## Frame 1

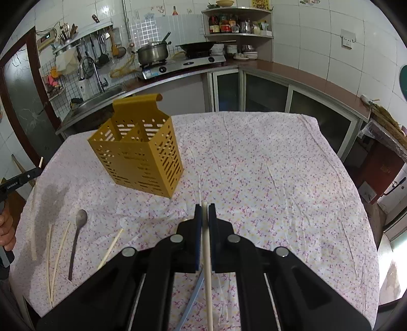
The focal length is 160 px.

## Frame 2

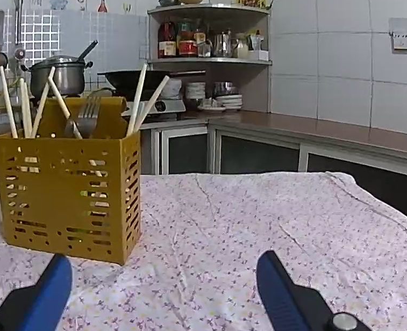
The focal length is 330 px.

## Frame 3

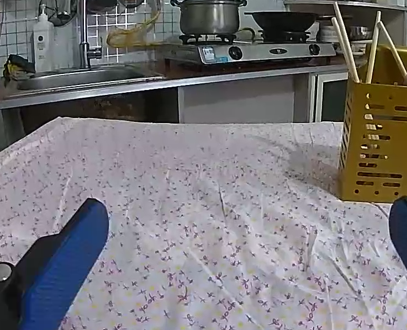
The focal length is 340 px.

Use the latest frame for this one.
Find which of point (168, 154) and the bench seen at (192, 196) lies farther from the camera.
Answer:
point (168, 154)
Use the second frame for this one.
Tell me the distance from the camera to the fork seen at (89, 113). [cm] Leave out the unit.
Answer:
36.0
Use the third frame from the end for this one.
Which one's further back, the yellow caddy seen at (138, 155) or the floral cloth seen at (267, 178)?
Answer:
floral cloth
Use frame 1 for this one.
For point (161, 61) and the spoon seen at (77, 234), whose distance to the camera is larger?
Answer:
point (161, 61)
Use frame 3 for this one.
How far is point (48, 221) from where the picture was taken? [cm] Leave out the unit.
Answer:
32.0
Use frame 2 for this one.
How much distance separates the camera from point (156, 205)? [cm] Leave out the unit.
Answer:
49.5
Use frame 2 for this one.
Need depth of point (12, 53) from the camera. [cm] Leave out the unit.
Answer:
139.9
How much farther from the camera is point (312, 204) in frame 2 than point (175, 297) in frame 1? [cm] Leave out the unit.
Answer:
34.6
